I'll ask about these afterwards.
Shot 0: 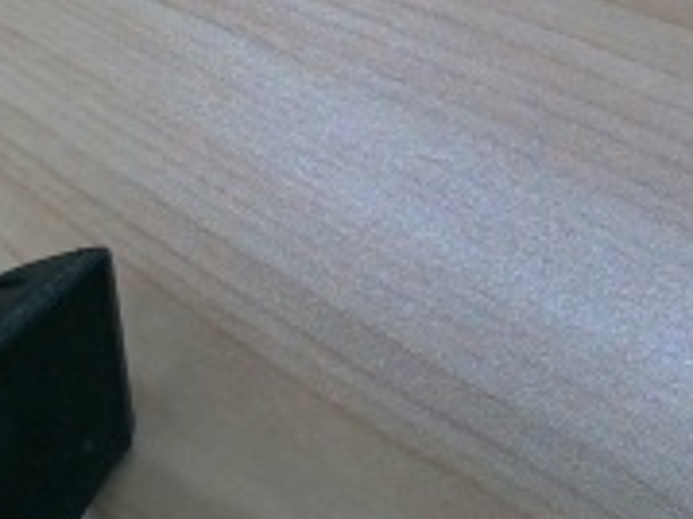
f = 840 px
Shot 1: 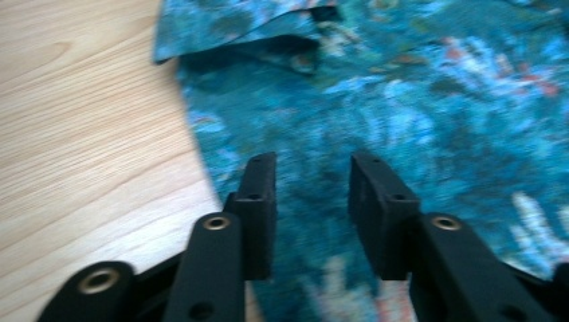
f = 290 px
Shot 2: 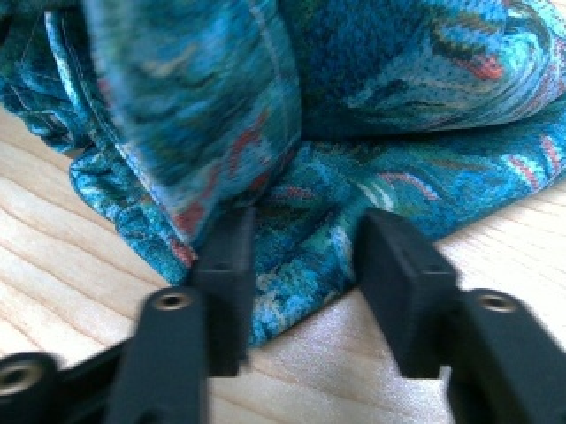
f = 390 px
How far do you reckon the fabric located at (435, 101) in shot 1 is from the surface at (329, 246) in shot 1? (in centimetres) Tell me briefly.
About 7.7 centimeters apart.
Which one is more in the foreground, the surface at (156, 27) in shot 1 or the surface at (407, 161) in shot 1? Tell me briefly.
Going with the surface at (407, 161) in shot 1.
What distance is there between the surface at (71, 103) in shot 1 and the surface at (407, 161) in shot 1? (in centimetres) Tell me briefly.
Estimated: 15.3 centimeters.
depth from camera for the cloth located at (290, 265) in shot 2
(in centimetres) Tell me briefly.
Roughly 9.7 centimeters.
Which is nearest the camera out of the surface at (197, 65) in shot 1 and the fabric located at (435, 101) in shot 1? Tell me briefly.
The fabric located at (435, 101) in shot 1.
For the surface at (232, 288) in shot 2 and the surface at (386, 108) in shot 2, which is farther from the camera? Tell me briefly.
Farther: the surface at (386, 108) in shot 2
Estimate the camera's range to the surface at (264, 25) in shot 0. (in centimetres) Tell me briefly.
Its depth is about 12.4 centimeters.
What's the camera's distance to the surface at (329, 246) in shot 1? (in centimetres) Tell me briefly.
9.5 centimeters.
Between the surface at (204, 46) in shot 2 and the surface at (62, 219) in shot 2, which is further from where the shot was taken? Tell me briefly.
The surface at (62, 219) in shot 2 is deeper.
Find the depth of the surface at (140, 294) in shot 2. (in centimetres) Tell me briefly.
10.8 centimeters.
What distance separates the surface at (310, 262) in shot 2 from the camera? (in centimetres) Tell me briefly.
I'd estimate 9.7 centimeters.
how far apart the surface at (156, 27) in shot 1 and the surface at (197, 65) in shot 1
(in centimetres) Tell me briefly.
The distance is about 3.3 centimeters.
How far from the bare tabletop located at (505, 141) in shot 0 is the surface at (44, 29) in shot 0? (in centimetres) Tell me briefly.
Approximately 7.0 centimeters.
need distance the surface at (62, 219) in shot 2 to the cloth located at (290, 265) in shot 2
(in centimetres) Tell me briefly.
That's roughly 7.6 centimeters.
